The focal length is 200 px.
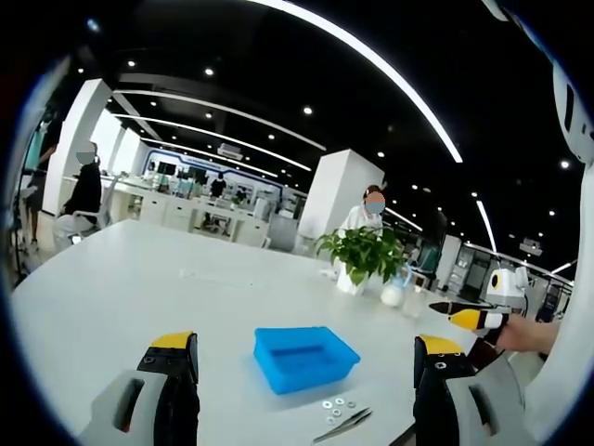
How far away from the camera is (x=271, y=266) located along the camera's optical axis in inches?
35.68

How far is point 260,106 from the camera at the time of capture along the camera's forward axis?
8.188 feet

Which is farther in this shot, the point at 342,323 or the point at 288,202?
the point at 288,202

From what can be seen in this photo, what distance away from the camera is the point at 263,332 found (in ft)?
1.05

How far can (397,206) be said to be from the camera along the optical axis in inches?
172.45

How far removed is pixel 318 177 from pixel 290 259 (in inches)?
108.00

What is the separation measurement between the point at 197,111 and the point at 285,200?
320.5 cm

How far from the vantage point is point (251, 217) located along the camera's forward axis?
271.8cm

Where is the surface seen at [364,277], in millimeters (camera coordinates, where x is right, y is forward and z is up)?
(235, 780, -148)

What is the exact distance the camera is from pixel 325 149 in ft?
11.10

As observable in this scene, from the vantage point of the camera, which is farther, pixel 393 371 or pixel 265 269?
pixel 265 269

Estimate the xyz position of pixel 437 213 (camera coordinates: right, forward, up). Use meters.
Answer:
(1.455, 1.831, 0.317)

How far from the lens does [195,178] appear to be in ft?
13.96

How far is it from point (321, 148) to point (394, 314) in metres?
3.36

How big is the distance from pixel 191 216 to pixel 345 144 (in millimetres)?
2668

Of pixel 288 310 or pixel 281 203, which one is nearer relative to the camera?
pixel 288 310

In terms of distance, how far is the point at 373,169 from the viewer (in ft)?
10.40

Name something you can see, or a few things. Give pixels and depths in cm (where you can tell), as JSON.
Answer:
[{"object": "blue rectangular container", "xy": [305, 358], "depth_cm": 34.7}, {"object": "tweezers", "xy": [342, 426]}]
